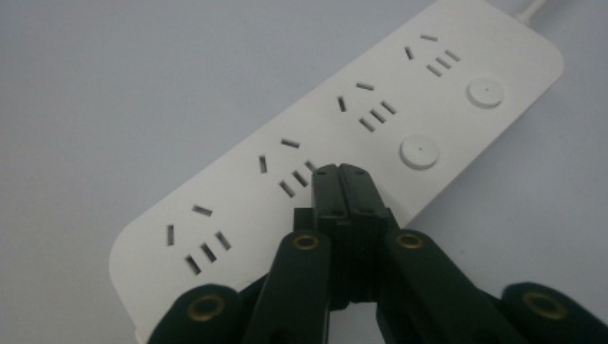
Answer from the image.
[request] Straight-line distance, point (x=244, y=244) to point (x=449, y=119), in m? Roughly is fine.
[reply] 0.09
[request] Estimate depth: the white power strip at (x=237, y=194). (Unit: m) Roughly is fine.
[reply] 0.12
